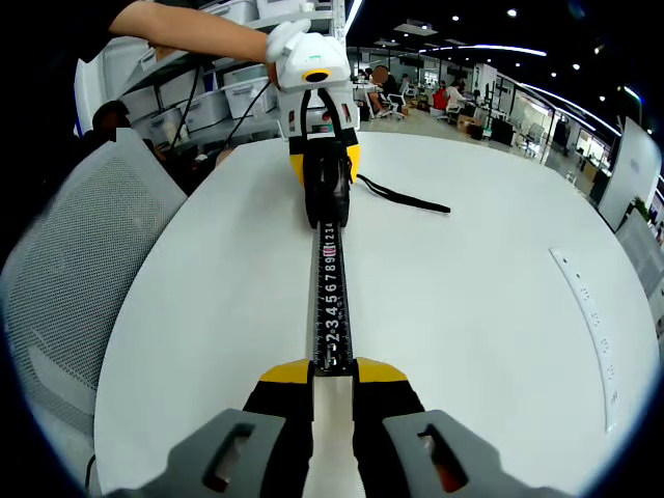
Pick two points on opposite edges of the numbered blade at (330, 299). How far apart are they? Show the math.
Actual span ~ 2.3 cm
Edge pixels: (315, 299), (347, 299)
Apparent span = 347 - 315 = 32 px
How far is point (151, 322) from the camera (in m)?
0.16
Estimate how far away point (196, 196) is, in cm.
31.9
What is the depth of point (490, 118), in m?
3.05
